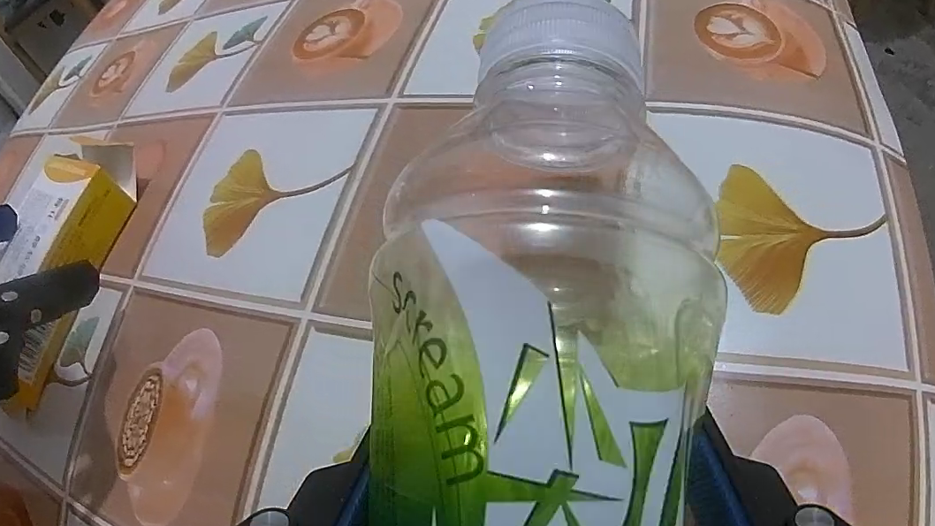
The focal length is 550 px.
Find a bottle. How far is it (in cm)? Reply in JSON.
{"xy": [551, 287], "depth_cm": 8.5}
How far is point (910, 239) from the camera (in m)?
0.159
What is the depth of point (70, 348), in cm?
17.7
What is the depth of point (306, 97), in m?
0.222
